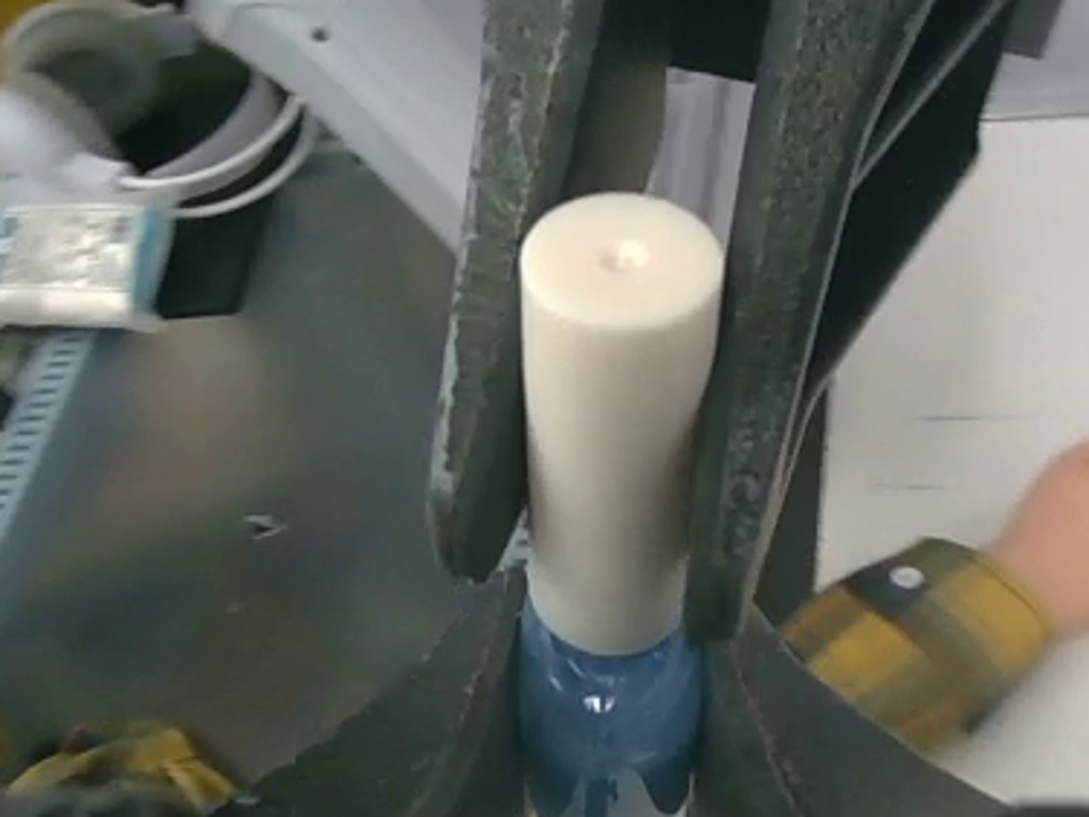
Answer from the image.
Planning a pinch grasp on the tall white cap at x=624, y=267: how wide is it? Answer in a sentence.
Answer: Side to side, the width of the tall white cap at x=624, y=267 is about 0.5 inches.
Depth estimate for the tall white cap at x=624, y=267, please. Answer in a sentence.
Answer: Measured from the camera, the tall white cap at x=624, y=267 is 3.4 inches away.
